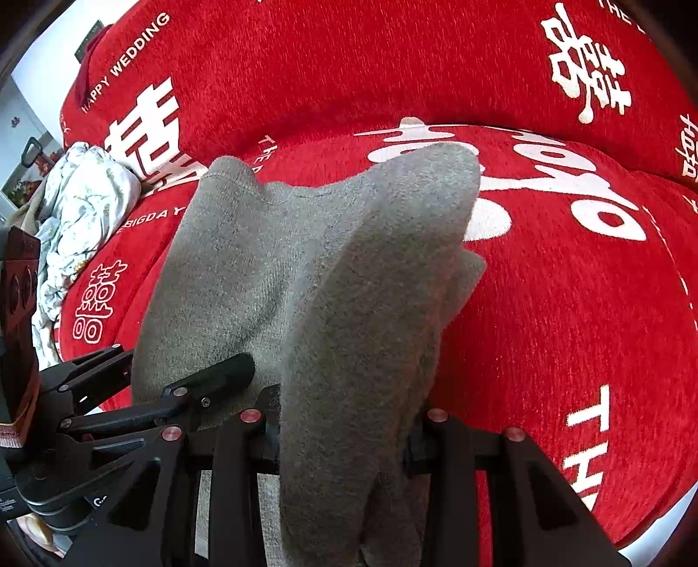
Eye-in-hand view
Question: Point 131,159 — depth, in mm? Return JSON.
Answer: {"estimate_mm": 454}

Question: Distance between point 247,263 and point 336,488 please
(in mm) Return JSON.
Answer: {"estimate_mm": 132}

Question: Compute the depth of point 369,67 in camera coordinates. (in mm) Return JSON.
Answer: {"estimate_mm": 258}

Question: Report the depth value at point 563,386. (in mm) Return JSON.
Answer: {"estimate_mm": 118}

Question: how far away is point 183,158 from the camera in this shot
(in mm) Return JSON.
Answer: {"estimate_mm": 445}

